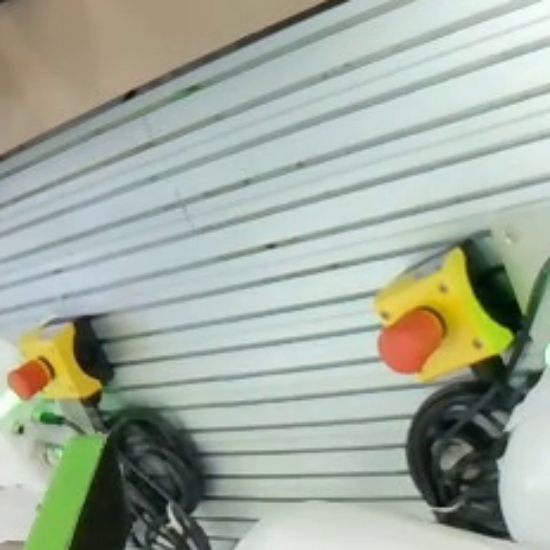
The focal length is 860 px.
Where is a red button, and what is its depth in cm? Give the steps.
Location: (404, 344)
Opposite edges: (388, 364), (436, 315)
Apparent size = √((436 - 388)² + (364 - 315)²) = 69 px
True size ≈ 4.8 cm
Depth = focal length × true size / apparent size = 860 × 4.8 / 69 = 59.8 cm
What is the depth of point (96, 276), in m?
0.883
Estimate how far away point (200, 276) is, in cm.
80.0
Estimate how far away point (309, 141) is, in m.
0.678
